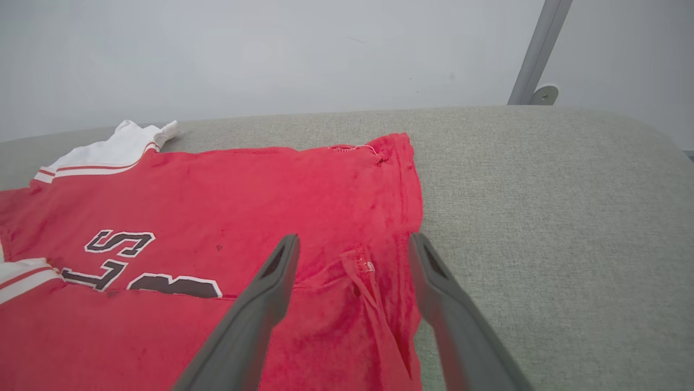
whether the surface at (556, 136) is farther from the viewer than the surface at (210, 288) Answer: Yes.
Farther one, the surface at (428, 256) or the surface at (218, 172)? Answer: surface at (218, 172)
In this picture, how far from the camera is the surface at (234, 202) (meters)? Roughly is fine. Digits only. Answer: 0.25
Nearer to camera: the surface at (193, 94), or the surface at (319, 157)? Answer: surface at (319, 157)
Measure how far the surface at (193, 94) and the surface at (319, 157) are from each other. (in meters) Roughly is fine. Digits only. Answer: 0.37
